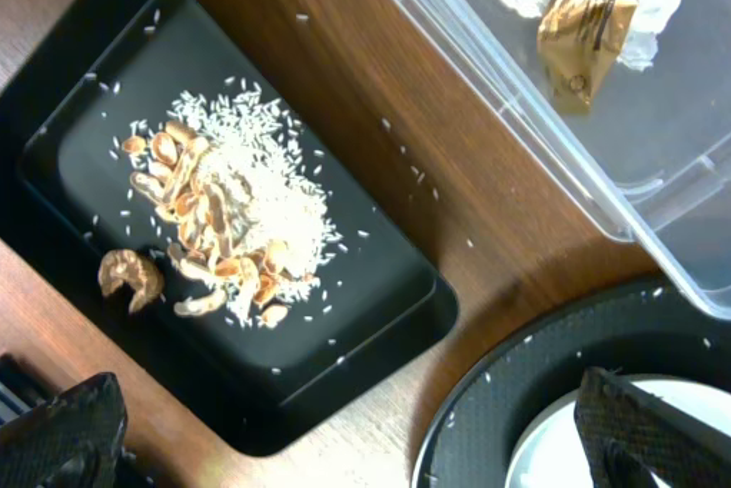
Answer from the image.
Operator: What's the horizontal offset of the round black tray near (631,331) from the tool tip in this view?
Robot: Right by 0.184 meters
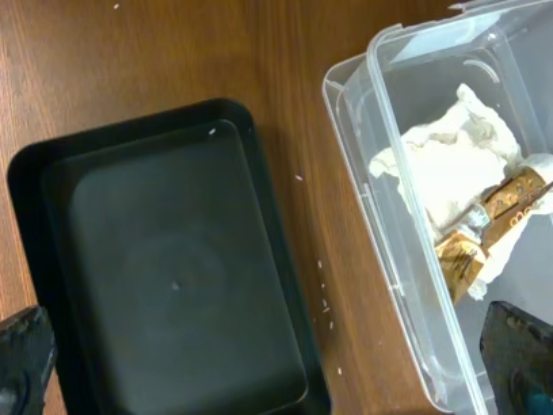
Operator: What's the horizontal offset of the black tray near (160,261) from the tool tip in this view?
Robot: Left by 0.093 meters
